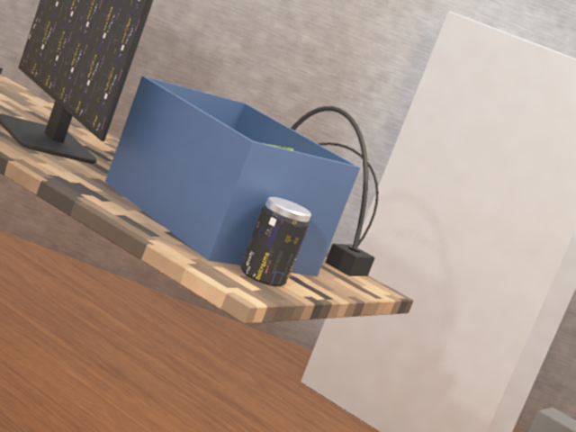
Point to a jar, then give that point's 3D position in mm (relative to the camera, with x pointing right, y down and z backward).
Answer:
[275, 242], at (-20, 45, -1998)

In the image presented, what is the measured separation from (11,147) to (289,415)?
186.3 cm

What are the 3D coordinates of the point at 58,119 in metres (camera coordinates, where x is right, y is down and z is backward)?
(-0.470, -0.198, -2.430)

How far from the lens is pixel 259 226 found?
201.4cm

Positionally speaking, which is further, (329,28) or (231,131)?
(329,28)

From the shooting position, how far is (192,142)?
211.4 centimetres

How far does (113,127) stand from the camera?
4543mm

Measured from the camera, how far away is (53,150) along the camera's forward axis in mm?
2357

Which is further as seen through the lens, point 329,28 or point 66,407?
point 329,28

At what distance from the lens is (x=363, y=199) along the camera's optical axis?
2337 millimetres

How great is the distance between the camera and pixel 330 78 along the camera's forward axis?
4.446 m

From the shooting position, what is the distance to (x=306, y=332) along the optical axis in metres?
4.633

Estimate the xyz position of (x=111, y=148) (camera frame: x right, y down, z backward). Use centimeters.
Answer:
(-39.1, -14.8, -262.2)

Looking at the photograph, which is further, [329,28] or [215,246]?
[329,28]

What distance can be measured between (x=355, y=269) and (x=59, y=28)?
81.2 cm

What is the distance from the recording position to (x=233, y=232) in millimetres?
2041

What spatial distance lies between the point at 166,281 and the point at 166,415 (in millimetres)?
1168

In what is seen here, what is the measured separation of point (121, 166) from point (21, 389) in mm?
1281
